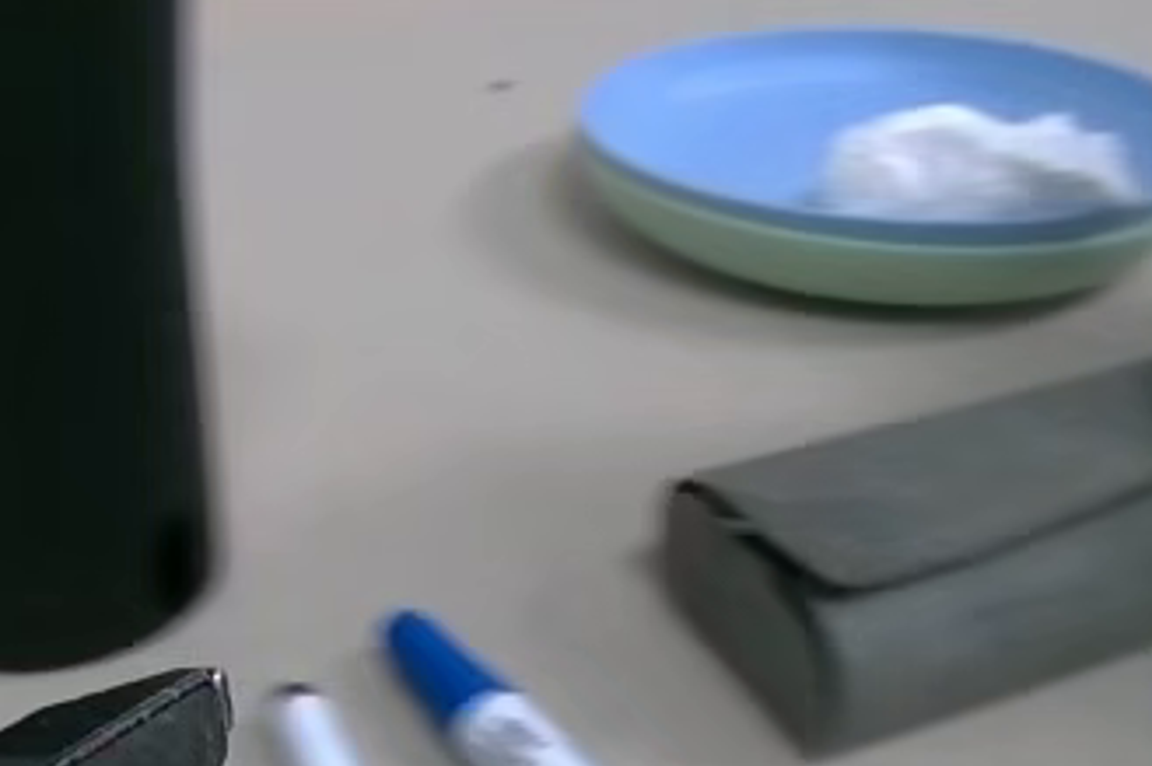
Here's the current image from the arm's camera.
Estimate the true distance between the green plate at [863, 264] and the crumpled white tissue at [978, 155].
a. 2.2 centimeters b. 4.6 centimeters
b.
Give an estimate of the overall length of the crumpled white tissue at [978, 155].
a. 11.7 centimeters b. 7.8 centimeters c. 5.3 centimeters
b.
